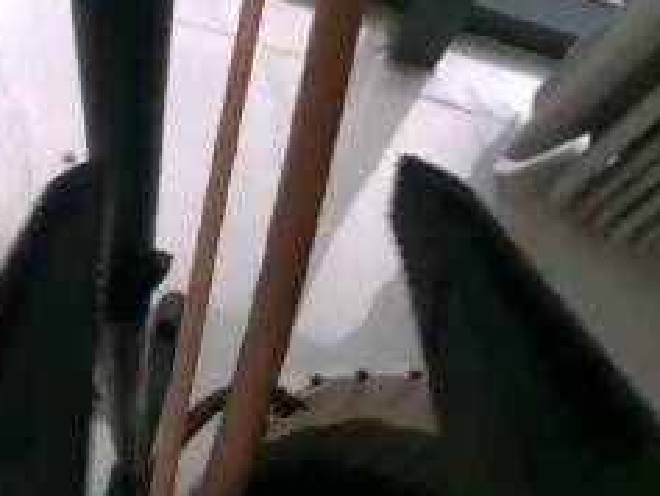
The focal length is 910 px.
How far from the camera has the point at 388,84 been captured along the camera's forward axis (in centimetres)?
125.9

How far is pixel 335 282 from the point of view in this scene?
1.152 m

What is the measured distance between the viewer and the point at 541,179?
126.0 centimetres

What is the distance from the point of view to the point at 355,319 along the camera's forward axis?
3.749 ft

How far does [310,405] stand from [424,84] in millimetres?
737

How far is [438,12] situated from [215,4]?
0.303 m

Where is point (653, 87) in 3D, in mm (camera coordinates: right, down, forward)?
(340, -175, 1035)

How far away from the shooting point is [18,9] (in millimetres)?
1163

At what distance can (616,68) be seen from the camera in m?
1.010

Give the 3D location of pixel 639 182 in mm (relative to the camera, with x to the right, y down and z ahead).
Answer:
(354, -79, 1133)

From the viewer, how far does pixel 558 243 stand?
123.9 cm

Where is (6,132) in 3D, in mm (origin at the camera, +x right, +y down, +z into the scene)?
(-417, -149, 1109)

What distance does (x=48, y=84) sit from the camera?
1.142 meters

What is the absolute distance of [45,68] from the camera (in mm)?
1147
